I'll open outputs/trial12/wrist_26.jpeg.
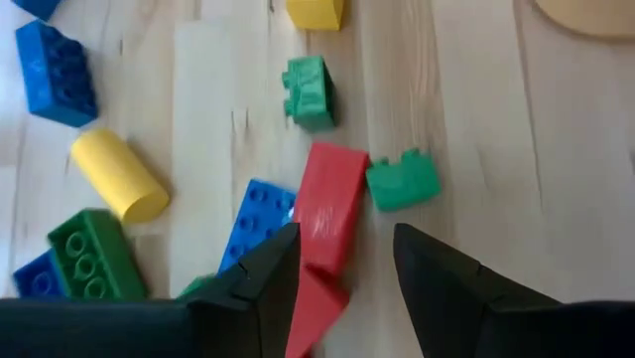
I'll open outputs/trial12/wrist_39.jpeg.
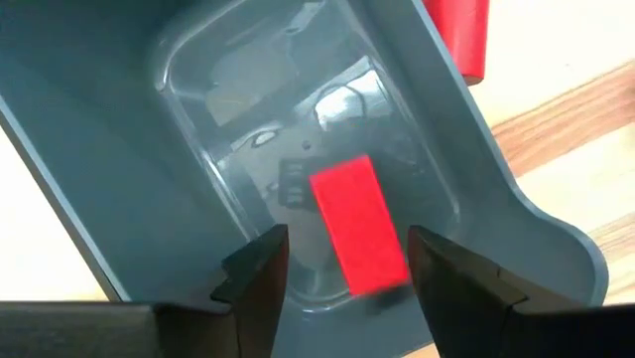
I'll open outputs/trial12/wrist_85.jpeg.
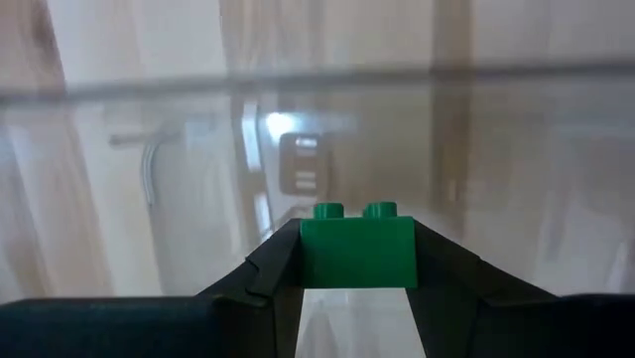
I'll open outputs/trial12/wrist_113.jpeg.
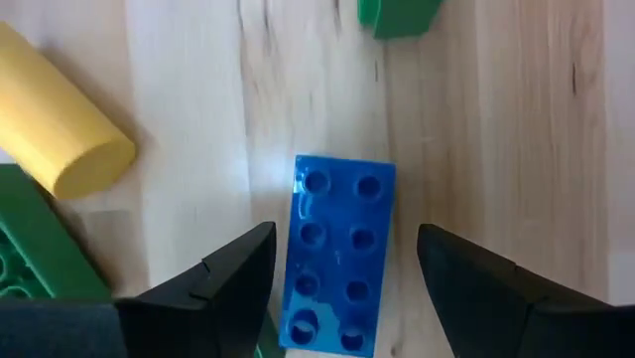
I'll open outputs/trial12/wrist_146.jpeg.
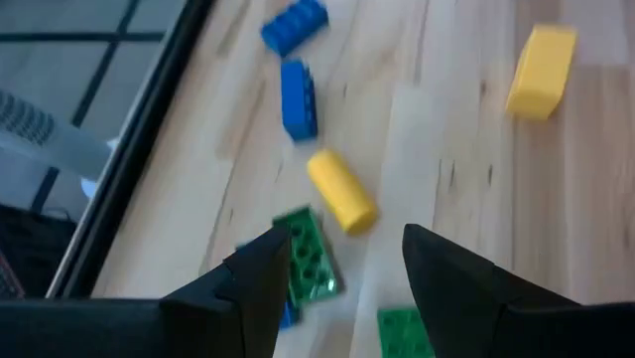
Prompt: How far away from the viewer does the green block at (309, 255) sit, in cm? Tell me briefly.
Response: Approximately 23.1 cm.

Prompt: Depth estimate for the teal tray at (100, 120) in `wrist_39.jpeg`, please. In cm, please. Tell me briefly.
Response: I'd say 14.3 cm.

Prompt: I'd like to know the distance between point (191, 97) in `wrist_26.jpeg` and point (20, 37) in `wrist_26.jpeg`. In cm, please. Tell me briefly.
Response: That's roughly 11.9 cm.

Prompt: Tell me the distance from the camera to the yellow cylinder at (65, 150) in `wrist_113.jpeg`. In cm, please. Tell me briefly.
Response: 9.9 cm or so.

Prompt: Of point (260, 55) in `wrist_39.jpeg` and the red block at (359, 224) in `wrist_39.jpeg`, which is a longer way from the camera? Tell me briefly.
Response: I'd go with point (260, 55) in `wrist_39.jpeg`.

